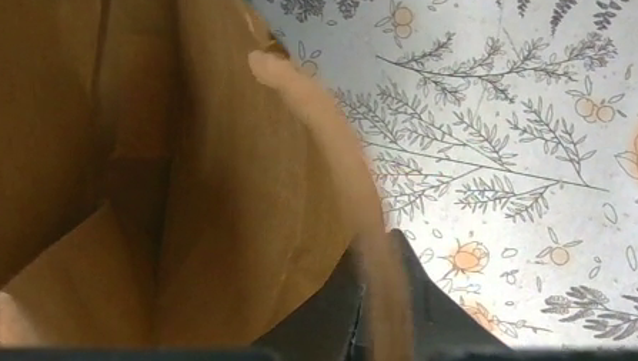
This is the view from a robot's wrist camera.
The spot at <338, 314> lies at roughly 0.093 m from the camera.
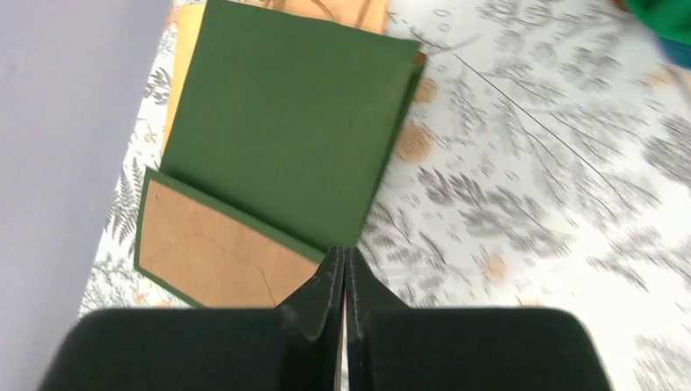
The spot at <209, 99> lies at roughly 0.338 m from the camera.
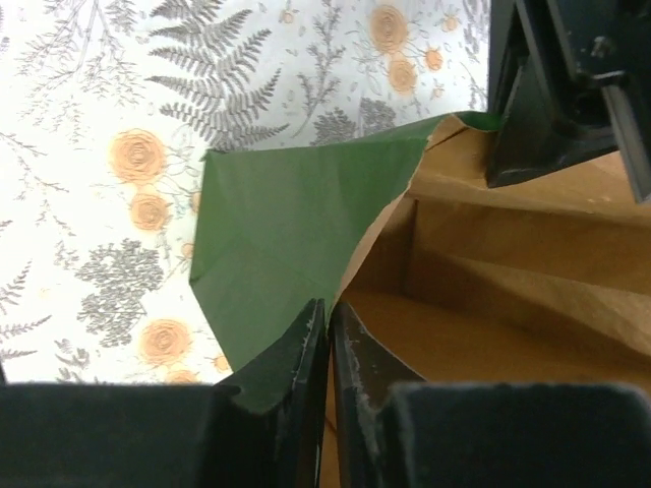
The spot at <161, 313> lies at roughly 0.351 m from the camera.
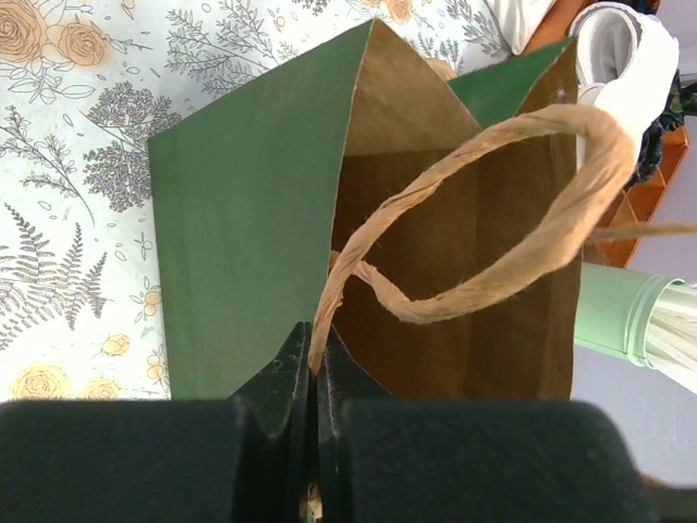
The spot at <270, 166> lies at roughly 0.170 m from the camera.
